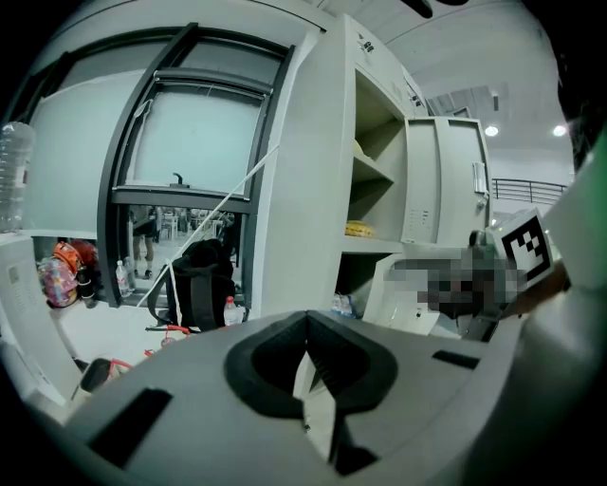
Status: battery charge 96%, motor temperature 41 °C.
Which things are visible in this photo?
The view includes a metal cabinet with shelves, a dark-framed window, a black bag, plastic bottles, a white cord and a black-and-white square marker.
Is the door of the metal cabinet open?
Yes, the cabinet door is open.
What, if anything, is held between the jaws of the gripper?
A thin, pale, flat piece
Need depth of the locker at pixel column 305, row 237 from the camera. Use cm.
Estimated at 30.1 centimeters.
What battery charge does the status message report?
96%
